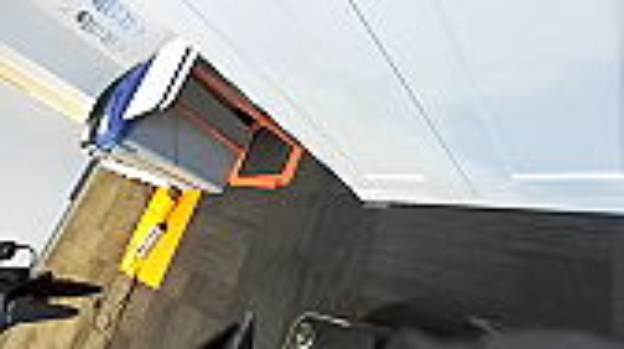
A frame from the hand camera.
the white door panels at (447, 87) range from camera ... 0.6 m
point (120, 217) range from camera ... 2.4 m
point (50, 213) range from camera ... 1.9 m
point (410, 310) range from camera ... 0.9 m
